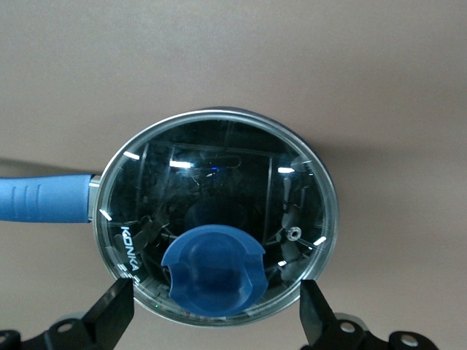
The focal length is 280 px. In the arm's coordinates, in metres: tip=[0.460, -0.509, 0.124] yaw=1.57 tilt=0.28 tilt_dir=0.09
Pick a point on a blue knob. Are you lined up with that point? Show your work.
Blue knob: pixel (214, 270)
Where the gripper would land: (218, 284)
Gap right in the picture ~ -0.002 m
Gap up in the picture ~ 0.009 m
Picture right, in the arm's axes = (cos(yaw), sin(yaw)) = (cos(1.57), sin(1.57)) = (0.001, 1.000)
Picture up, in the arm's axes = (-sin(yaw), cos(yaw)) = (-1.000, 0.001)
Move = gap right * picture right + gap up * picture up = -0.002 * (0.001, 1.000) + 0.009 * (-1.000, 0.001) = (-0.009, -0.002) m
Goal = tip + move = (0.460, -0.509) + (-0.009, -0.002) = (0.451, -0.511) m
Length of the move = sqrt((-0.009)**2 + (-0.002)**2) = 0.009 m
Lined up (within 0.02 m)? 0.009 < 0.02, so yes
